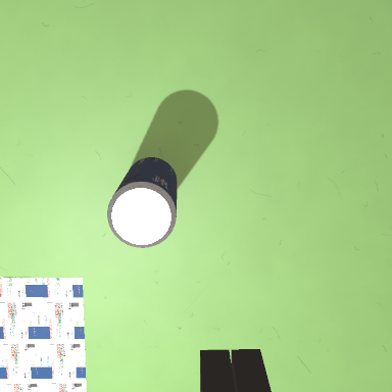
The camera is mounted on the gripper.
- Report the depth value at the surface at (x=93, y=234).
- 48.6 cm.
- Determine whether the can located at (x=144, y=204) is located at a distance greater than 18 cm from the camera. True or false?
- True.
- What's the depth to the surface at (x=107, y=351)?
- 51.9 cm.
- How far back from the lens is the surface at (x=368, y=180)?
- 48.3 cm.
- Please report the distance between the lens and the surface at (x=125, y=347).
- 51.9 cm.
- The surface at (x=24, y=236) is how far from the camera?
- 48.4 cm.
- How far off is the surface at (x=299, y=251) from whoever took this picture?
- 49.9 cm.
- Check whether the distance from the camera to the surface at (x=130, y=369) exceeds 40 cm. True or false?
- True.
